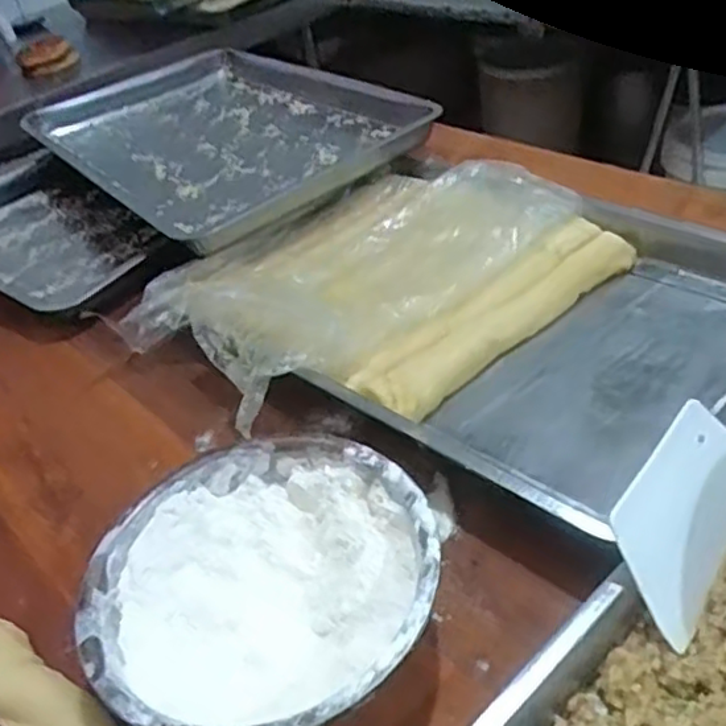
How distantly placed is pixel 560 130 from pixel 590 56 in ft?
0.778

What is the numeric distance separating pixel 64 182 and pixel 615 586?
0.961 m

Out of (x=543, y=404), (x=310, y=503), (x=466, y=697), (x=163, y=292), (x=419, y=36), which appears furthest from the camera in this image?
(x=419, y=36)

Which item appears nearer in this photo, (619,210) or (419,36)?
(619,210)

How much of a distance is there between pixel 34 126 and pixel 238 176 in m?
0.322

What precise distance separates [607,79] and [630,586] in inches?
79.93

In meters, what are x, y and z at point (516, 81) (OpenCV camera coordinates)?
(0.461, -0.846, 2.315)

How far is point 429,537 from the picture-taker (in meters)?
0.483

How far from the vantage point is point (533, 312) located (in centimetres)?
75.9

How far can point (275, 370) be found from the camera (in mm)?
655

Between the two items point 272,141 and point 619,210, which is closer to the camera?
point 619,210

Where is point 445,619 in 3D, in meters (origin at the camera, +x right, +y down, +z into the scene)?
(0.056, 0.176, 0.528)

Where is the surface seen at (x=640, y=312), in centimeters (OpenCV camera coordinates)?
(26.8, -4.9, 74.5)

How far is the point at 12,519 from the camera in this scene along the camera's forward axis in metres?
0.665

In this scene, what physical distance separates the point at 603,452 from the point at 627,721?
0.228 meters

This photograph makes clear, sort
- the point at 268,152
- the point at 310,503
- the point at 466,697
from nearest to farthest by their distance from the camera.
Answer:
1. the point at 466,697
2. the point at 310,503
3. the point at 268,152

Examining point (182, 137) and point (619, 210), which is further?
point (182, 137)

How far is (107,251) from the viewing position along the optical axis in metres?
1.086

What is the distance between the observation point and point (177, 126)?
3.854 feet

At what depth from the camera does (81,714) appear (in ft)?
1.600

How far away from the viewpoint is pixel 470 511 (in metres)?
0.596

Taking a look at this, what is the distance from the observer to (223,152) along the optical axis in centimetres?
108.3

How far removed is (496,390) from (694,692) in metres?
0.296
